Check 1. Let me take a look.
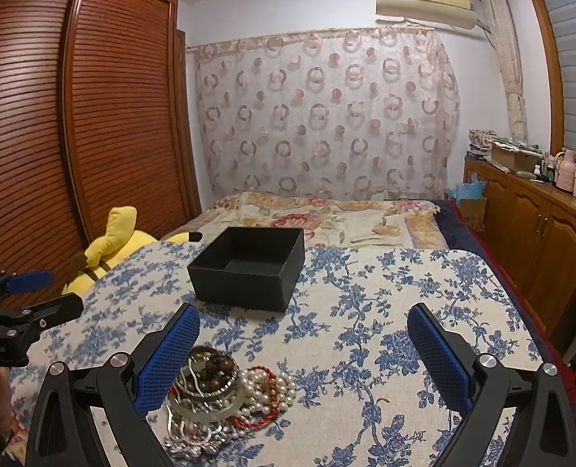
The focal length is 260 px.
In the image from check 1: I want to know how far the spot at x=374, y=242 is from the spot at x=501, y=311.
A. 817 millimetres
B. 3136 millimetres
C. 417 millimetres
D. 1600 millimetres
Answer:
A
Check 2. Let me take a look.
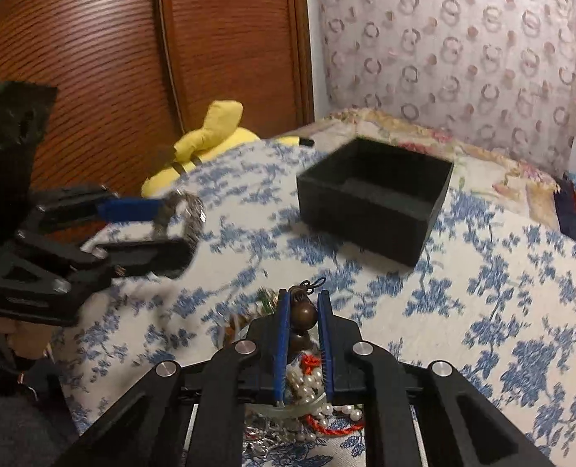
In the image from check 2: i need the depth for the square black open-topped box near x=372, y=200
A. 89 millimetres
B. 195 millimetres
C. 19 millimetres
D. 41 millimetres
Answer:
B
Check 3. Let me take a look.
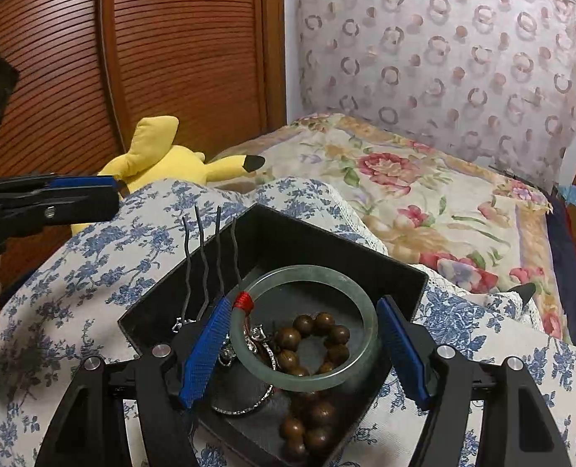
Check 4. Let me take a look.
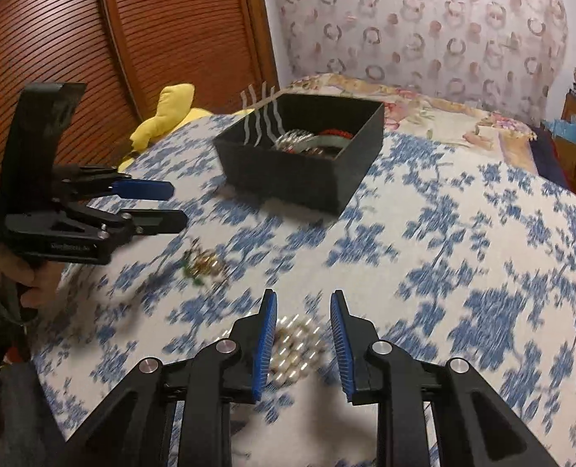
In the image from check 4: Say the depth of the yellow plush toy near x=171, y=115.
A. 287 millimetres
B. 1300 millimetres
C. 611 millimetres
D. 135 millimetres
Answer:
C
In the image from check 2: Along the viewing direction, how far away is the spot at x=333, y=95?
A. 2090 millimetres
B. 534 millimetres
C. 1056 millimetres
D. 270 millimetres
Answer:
A
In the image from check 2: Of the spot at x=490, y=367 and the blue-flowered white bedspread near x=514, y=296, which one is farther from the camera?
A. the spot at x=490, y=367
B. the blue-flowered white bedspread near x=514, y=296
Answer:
B
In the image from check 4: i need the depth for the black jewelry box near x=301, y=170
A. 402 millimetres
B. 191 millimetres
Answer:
B
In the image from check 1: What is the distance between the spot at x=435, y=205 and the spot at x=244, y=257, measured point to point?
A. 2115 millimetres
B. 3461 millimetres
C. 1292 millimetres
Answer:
C
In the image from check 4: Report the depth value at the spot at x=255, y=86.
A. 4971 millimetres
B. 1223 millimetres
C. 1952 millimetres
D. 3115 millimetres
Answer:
B
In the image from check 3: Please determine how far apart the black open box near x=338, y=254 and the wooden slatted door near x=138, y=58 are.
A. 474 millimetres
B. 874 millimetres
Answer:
B
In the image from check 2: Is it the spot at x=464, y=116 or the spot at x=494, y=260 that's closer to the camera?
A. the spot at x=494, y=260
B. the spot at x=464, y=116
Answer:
A
